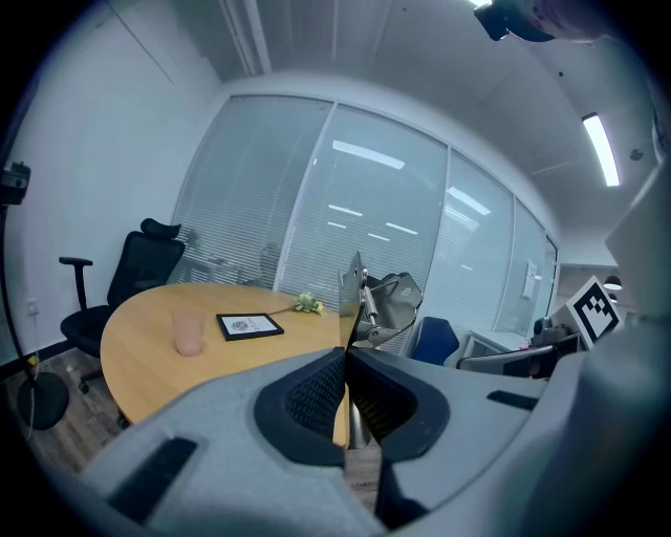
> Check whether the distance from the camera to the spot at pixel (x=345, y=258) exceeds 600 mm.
Yes
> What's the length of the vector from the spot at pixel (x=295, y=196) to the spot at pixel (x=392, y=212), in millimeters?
About 705 mm
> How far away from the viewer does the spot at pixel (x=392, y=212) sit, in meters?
About 1.080 m
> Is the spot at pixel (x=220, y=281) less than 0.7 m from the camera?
No
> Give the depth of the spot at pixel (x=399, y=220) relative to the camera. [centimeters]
About 108.9 cm
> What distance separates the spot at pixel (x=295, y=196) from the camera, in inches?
About 40.9 in
